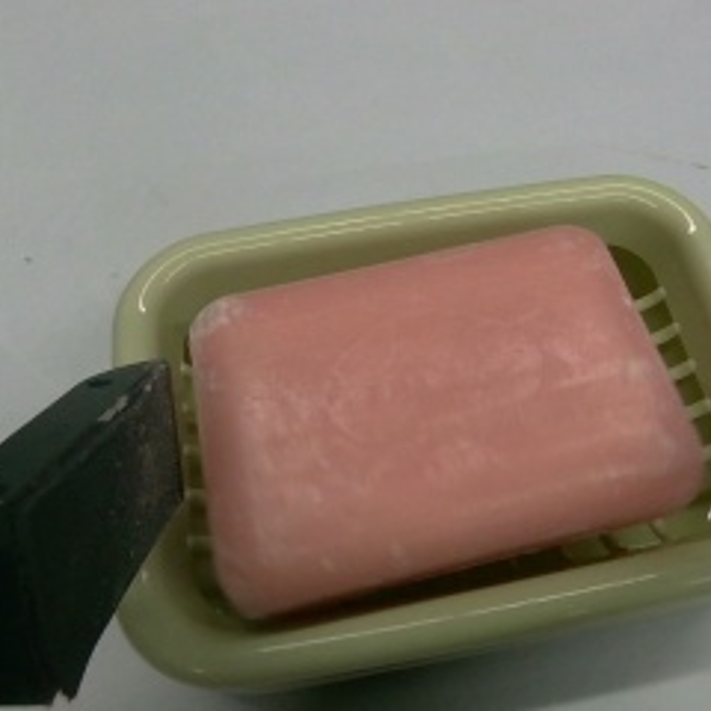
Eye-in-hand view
what depth is the pink rectangular soap bar at (439, 407) at
Reply in plain English.
Answer:
Roughly 0.100 m.
